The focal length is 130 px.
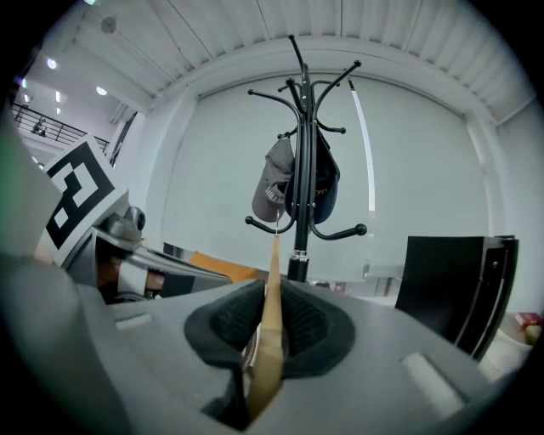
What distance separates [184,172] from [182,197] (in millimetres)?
248

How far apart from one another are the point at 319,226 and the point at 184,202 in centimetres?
110.9

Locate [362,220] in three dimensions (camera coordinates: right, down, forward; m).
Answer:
(0.519, 0.023, 0.664)

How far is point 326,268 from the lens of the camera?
0.69 meters

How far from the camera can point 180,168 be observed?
106.7 cm

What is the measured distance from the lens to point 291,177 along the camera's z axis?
35.6 centimetres

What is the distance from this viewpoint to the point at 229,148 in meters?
0.93

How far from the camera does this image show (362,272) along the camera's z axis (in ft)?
2.07

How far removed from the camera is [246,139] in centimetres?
90.4

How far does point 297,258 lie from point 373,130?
41.45 inches

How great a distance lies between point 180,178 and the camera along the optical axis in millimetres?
1048

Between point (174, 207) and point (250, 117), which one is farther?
point (174, 207)

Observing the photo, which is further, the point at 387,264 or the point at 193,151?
the point at 193,151

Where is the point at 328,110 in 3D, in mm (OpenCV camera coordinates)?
(421, -818, 774)

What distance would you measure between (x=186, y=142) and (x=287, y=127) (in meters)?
1.07

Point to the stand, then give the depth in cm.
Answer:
[302, 183], 30.7 cm

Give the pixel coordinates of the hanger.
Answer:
(270,327)

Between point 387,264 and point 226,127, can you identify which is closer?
point 387,264

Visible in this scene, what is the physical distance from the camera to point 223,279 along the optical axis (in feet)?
0.39
